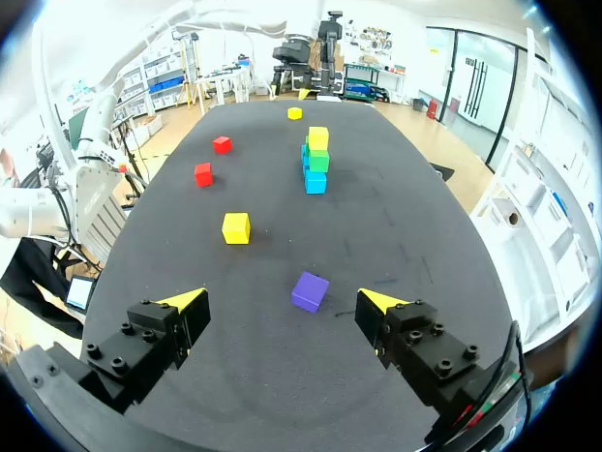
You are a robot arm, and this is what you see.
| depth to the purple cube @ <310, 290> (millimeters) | 194 |
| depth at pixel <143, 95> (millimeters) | 2188 |
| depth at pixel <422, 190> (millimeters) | 357 |
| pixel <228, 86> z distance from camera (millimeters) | 3083 |
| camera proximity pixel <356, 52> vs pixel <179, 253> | pixel <179, 253> |
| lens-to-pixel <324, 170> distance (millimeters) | 319 |
